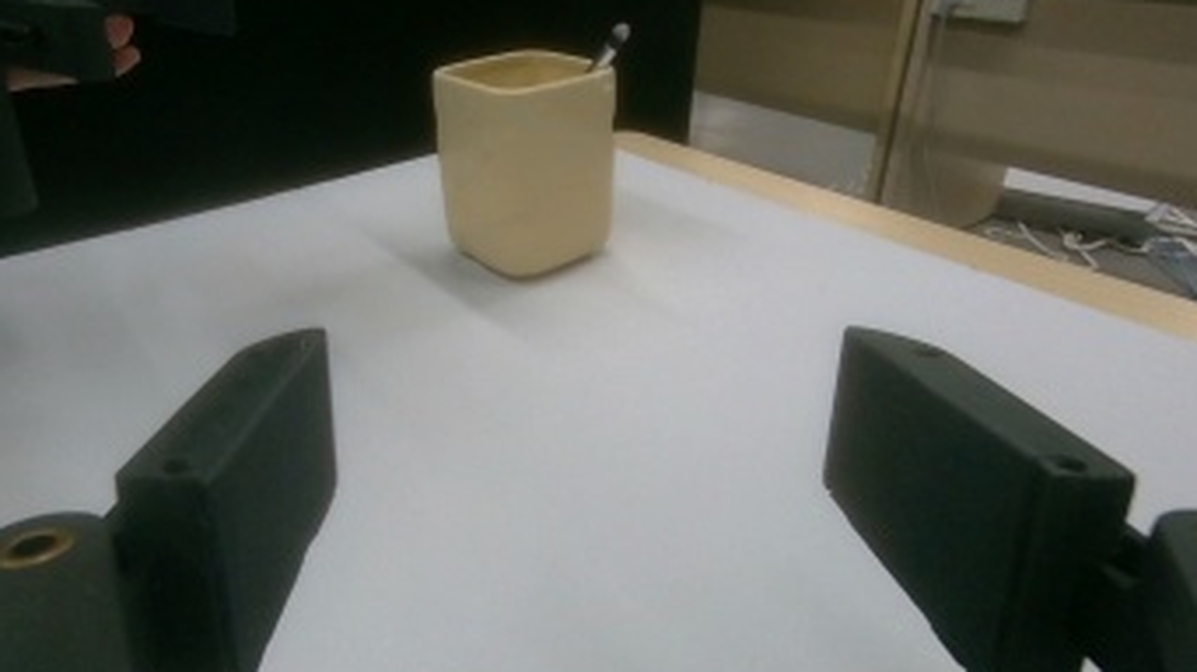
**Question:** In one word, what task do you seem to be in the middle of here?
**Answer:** Grasping

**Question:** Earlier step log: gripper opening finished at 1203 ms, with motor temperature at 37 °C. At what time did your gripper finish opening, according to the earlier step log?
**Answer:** At 1203 ms

**Question:** Estimate the cup at (526,162)'s real width, not how big it looks in the image. [cm] Answer in JSON.
**Answer:** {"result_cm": 9.5}

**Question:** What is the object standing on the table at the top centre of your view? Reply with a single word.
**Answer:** Cup

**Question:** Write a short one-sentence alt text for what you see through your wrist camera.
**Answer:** Two dark gripper fingers point toward a pale yellow container on a white tabletop.

